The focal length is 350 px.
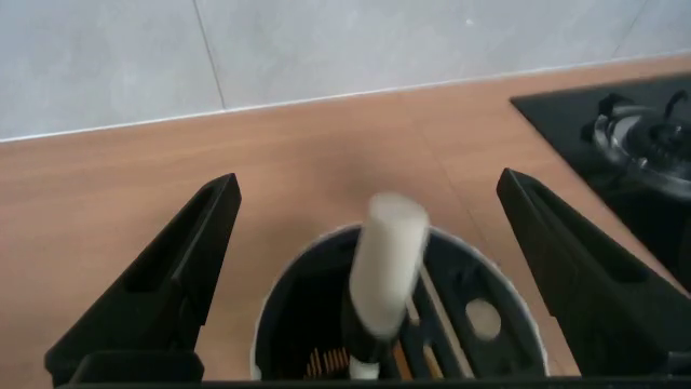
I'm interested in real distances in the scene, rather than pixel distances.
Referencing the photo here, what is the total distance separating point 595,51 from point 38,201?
0.967 m

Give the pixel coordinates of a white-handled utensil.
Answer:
(385, 269)

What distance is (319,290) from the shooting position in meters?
0.190

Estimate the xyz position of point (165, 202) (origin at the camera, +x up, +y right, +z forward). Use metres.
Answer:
(-0.006, -0.247, 0.475)

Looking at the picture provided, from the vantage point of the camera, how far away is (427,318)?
18.3 centimetres

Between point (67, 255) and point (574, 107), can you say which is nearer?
point (67, 255)

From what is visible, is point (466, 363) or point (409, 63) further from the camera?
point (409, 63)

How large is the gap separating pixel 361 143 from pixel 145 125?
35.9 centimetres

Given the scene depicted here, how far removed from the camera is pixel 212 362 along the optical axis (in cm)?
34.9

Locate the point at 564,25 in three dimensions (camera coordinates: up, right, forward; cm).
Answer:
(30.8, 38.9, 61.9)

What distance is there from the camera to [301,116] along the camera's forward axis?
23.85 inches

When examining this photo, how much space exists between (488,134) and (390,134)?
16.1 centimetres

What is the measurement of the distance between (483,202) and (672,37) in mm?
559

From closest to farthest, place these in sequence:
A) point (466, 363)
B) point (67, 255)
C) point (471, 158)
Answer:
point (466, 363)
point (67, 255)
point (471, 158)

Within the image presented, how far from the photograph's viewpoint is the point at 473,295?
0.191 metres

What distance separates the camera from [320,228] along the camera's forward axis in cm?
46.4

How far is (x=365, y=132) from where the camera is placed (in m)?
0.581

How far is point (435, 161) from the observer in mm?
532
